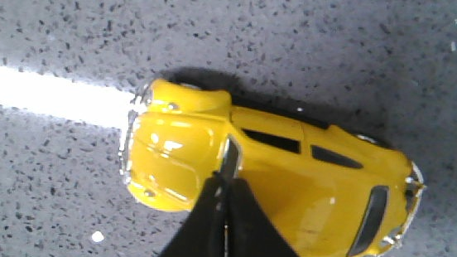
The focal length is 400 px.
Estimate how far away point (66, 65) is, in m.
0.16
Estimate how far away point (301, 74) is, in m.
0.16
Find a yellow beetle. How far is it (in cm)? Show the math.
Location: (339, 195)
Edges: (129, 127), (410, 223)
Apparent size = √((410 − 129)² + (223 − 127)²) = 297 px
Physical size ≈ 10.1 cm
Distance from the camera = focal length × physical size ÷ apparent size = 400 × 10.1 ÷ 297 = 13.6 cm
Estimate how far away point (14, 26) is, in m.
0.16
